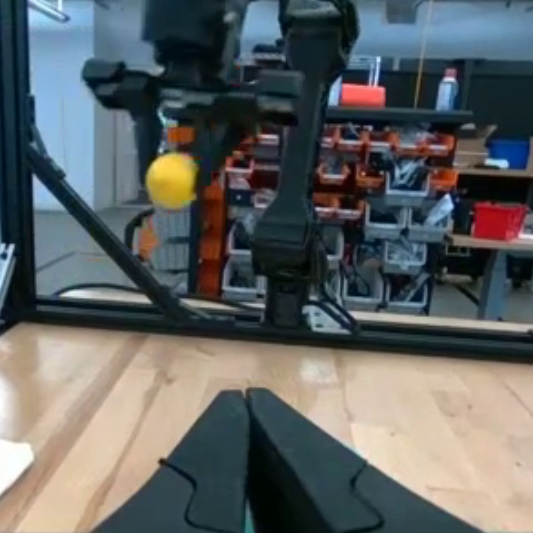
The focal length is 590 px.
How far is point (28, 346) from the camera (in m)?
0.718
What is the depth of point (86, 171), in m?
4.471
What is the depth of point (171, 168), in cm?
46.4
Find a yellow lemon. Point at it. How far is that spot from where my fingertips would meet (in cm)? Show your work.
Where the fingertips would meet: pixel (241, 412), depth: about 10.9 cm
Yellow lemon: pixel (171, 175), depth: about 46.2 cm
Forward = object depth - fingertip depth = 46.2 - 10.9 = 35.3 cm
Right of the fingertips: about -2.0 cm
Down from the fingertips: about -12.5 cm
Straight-line distance = sqrt(forward^2 + right^2 + down^2) = sqrt(35.3^2 + (-2.0)^2 + (-12.5)^2) = 37.5 cm
